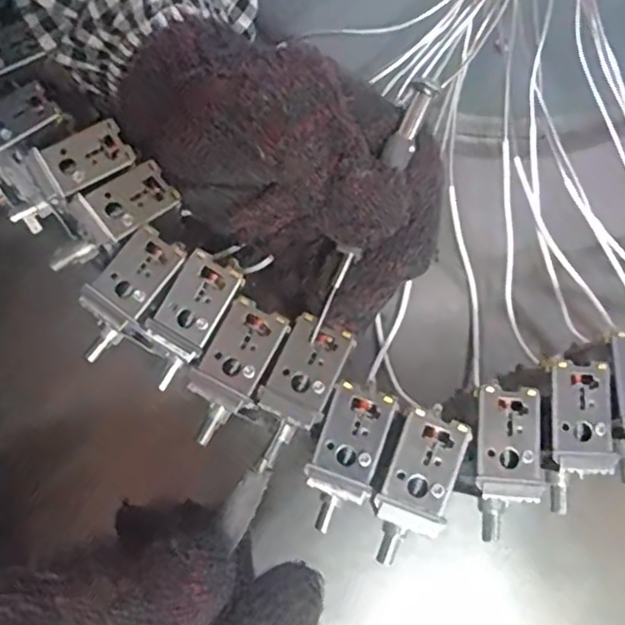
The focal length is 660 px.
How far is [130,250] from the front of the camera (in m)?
0.245

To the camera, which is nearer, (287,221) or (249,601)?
(249,601)

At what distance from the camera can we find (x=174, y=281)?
0.795 ft

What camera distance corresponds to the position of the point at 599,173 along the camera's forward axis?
1.029 feet

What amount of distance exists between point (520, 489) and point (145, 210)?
6.66 inches

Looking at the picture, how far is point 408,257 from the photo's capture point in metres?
0.214

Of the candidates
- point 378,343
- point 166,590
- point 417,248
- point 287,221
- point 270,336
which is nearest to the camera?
point 166,590

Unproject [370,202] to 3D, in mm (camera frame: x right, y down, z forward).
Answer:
(19, -35, 209)

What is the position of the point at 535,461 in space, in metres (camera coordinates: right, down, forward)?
(0.076, 0.051, 0.224)

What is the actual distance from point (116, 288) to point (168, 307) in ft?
0.068

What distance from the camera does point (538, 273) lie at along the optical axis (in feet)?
0.998

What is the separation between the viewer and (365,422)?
22.7 cm

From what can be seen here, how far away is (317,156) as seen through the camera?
21.8 centimetres

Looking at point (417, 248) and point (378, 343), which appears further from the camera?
point (378, 343)

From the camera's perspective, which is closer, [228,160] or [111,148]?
[228,160]

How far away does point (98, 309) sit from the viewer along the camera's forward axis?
0.239 metres

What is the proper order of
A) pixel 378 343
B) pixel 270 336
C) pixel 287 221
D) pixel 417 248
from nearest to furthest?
pixel 417 248
pixel 270 336
pixel 287 221
pixel 378 343

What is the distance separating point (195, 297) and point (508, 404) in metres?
0.118

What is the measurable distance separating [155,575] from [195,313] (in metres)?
0.090

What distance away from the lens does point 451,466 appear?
0.711ft

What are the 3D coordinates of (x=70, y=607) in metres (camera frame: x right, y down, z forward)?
(-0.068, 0.083, 0.185)

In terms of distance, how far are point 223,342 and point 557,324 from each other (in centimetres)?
15.6

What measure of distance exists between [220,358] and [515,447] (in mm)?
107
